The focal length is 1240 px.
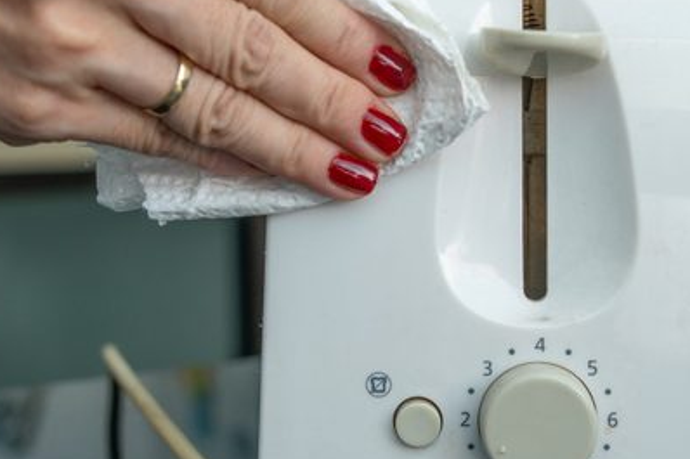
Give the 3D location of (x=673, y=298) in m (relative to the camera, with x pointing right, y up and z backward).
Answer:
(0.12, -0.03, -0.45)

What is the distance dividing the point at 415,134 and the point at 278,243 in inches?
2.6

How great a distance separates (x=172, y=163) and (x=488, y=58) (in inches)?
5.1

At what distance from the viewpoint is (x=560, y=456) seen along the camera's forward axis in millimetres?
442

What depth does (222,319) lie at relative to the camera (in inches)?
78.4

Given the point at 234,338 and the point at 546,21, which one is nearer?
the point at 546,21

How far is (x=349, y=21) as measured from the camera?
0.46m

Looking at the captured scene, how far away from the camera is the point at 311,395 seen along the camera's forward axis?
46cm

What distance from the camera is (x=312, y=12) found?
0.46 meters

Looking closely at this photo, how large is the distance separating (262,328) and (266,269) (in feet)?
0.07

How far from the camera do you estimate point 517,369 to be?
17.6 inches

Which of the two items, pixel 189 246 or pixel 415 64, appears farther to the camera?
pixel 189 246

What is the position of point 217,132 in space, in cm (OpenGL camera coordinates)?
(-5, 4, -46)

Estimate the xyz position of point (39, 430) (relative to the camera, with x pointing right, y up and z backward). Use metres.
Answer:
(-0.17, -0.11, -0.71)

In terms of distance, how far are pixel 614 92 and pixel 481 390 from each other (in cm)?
12

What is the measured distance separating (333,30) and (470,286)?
108 millimetres

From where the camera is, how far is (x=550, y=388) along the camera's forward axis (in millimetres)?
438

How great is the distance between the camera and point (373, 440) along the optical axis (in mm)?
461

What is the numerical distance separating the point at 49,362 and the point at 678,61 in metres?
1.51

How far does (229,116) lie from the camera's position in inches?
18.2

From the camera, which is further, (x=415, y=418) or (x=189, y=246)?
(x=189, y=246)
